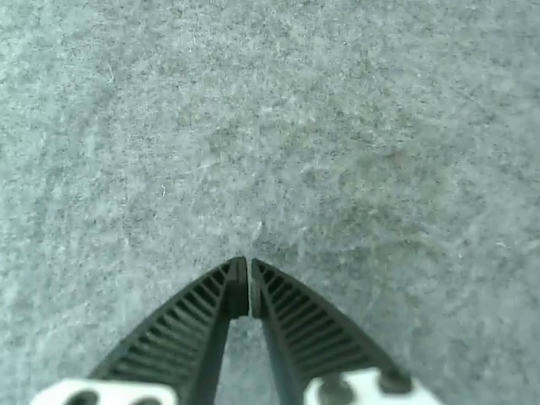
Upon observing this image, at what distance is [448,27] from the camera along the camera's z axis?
21.3 cm

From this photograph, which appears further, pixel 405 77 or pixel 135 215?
pixel 405 77

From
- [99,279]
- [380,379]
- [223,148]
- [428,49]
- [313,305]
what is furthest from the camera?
[428,49]

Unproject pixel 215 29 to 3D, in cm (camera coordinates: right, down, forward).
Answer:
(-2.8, -9.4, 20.6)

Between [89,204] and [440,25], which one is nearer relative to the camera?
[89,204]

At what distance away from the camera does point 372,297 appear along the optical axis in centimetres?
16.1

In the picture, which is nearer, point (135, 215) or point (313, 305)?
point (313, 305)

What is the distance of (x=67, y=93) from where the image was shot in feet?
0.620

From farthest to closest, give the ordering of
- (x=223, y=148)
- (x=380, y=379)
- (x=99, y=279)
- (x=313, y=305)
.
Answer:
(x=223, y=148)
(x=99, y=279)
(x=313, y=305)
(x=380, y=379)

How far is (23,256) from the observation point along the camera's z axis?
162 millimetres

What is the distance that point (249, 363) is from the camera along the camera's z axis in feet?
0.495

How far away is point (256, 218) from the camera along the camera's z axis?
0.171 metres

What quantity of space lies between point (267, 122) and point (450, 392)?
0.459ft

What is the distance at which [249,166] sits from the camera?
17.9 cm

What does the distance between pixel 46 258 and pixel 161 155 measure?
6.6cm

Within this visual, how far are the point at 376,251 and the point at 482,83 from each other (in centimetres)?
11.1

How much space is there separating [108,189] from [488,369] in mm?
178

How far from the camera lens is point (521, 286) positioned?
0.165 m

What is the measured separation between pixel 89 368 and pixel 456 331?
0.147 metres

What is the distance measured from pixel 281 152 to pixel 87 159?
9.1cm

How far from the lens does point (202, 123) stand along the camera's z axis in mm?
186

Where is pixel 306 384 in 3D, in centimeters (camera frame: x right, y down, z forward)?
(0.8, 3.7, 7.9)

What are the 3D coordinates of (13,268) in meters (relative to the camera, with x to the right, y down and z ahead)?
(-0.107, 0.027, 0.160)
